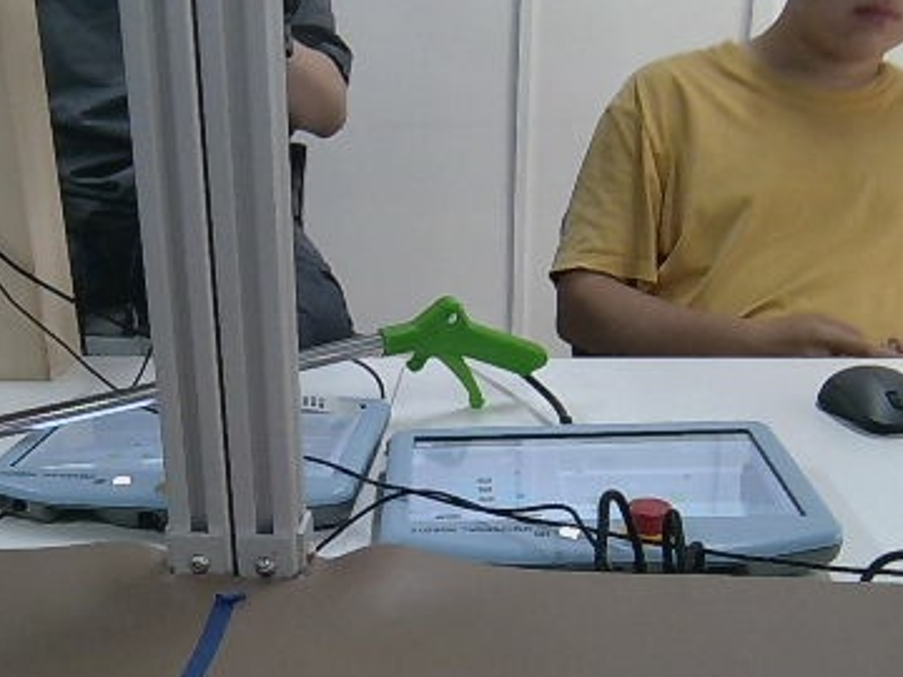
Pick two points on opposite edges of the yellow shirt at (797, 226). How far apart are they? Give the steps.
Real span ≈ 27.7 cm
Endpoints: (783, 311), (820, 91)
Span in the image = √((820 - 783)² + (311 - 91)²) = 223 px
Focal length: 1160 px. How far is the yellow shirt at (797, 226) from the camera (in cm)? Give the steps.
Distance = focal length × real span / span in the image = 1160 × 27.7 / 223 = 144.1 cm
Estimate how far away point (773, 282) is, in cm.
139.8
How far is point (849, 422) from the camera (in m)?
0.999
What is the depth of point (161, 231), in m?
0.495
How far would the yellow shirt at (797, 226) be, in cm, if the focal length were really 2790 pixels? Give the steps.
Distance = focal length × real span / span in the image = 2790 × 27.7 / 223 = 346.6 cm
